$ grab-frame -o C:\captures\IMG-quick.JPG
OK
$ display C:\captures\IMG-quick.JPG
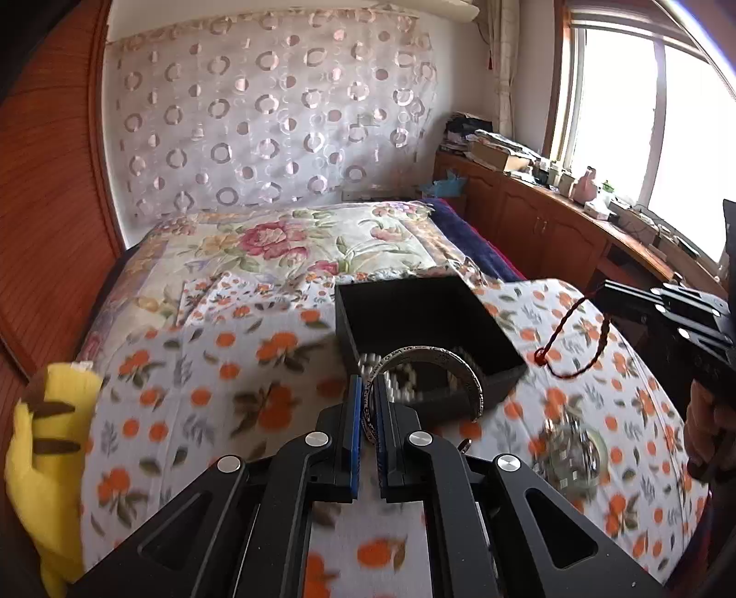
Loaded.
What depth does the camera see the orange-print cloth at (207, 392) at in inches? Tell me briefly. 8.5 inches from the camera.
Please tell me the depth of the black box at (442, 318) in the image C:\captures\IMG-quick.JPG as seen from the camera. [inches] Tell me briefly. The black box at (442, 318) in the image C:\captures\IMG-quick.JPG sits about 11.6 inches away.
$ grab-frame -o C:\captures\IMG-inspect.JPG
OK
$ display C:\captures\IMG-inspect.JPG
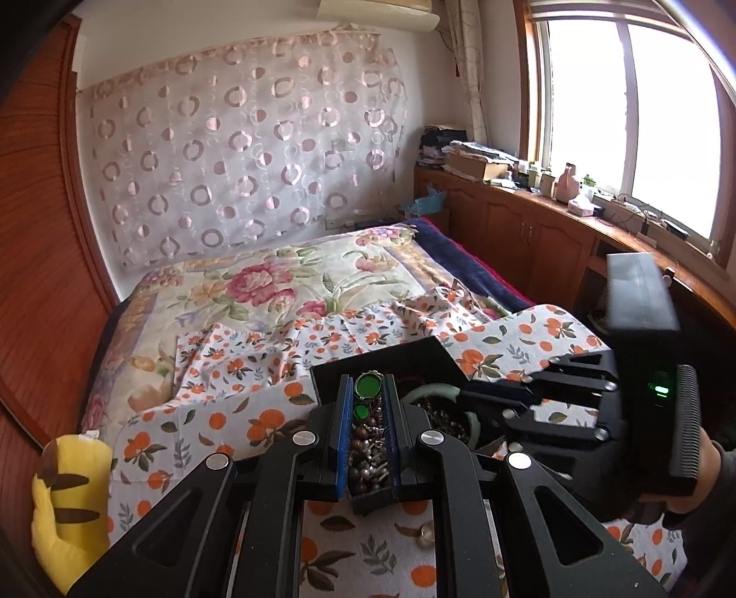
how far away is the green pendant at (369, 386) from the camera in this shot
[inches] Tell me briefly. It's about 5.0 inches away.
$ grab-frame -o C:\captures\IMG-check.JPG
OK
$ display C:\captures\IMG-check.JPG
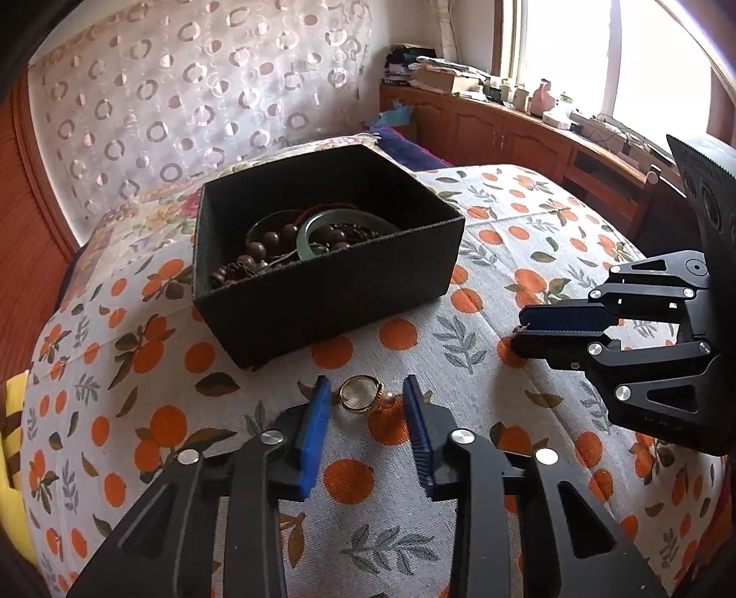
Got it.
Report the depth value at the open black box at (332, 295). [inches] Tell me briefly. 4.9 inches or so.
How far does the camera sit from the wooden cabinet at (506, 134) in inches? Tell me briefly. That's 41.8 inches.
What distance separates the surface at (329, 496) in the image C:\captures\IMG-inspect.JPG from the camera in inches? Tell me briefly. Depth: 2.5 inches.
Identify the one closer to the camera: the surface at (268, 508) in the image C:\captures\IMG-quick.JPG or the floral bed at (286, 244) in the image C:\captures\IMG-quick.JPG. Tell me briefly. Closer: the surface at (268, 508) in the image C:\captures\IMG-quick.JPG
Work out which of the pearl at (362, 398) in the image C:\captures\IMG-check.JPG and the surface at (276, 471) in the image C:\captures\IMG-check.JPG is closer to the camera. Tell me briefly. The surface at (276, 471) in the image C:\captures\IMG-check.JPG, I think.
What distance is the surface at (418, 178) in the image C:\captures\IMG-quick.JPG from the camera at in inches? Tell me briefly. Approximately 80.1 inches.
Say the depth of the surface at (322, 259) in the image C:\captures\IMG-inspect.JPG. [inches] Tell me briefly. It's 45.0 inches away.
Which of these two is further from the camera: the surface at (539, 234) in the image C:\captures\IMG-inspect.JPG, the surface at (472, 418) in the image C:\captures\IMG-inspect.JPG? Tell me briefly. The more distant is the surface at (539, 234) in the image C:\captures\IMG-inspect.JPG.
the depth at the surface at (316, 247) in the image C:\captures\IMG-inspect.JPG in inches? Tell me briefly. It's 48.4 inches away.
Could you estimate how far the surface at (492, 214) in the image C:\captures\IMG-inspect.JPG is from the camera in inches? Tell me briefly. Estimated at 58.5 inches.
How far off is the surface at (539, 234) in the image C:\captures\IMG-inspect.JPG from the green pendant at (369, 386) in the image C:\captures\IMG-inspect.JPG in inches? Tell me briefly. roughly 58.1 inches
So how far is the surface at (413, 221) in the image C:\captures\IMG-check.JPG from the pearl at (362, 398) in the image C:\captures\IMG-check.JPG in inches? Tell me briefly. approx 4.2 inches
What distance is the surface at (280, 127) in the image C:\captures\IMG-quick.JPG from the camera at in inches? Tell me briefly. Estimated at 59.4 inches.
